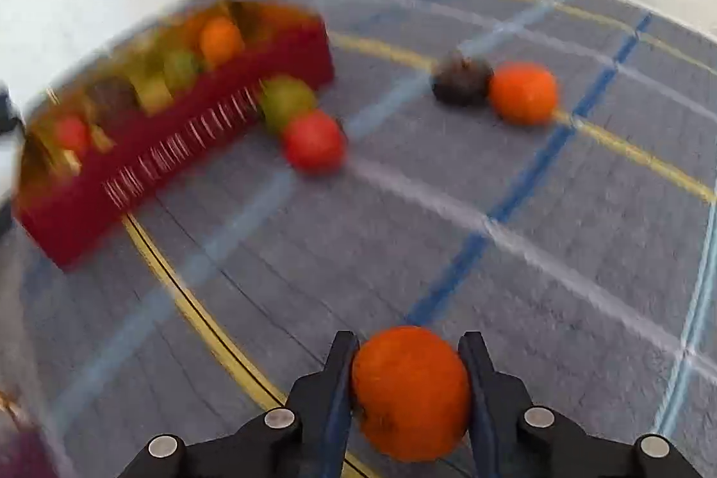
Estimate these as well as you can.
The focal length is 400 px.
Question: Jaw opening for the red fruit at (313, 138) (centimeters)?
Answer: 3.2 cm

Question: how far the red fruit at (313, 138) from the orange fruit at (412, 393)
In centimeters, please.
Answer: 13.6 cm

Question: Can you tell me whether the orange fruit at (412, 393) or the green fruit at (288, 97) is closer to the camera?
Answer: The orange fruit

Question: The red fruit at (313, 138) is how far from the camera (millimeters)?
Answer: 183 mm

